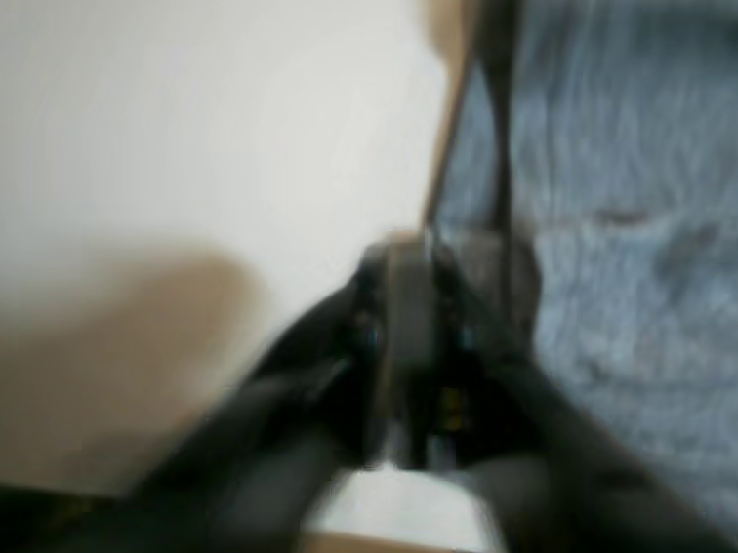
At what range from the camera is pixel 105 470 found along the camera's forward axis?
0.181 metres

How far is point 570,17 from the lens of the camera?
0.556 ft

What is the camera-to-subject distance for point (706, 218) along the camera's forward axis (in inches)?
6.41

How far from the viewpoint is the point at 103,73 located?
0.198 metres

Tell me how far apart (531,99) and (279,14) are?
3.60 inches

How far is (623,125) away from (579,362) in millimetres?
78

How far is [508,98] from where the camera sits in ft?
0.569

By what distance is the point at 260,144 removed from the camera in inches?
7.33

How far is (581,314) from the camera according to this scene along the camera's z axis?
163 mm

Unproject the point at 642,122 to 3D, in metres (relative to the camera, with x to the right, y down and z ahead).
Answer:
(0.089, -0.050, 0.169)

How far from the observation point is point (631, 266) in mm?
163

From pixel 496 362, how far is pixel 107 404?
5.98 inches

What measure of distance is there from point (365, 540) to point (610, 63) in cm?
17.1

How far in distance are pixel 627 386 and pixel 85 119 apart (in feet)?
0.676

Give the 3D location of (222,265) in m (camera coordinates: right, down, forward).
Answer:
(-0.049, -0.003, 0.184)

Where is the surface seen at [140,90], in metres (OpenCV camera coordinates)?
(-0.080, -0.065, 0.195)

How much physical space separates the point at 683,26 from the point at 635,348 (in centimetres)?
10.4

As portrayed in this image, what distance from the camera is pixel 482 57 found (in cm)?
17.7
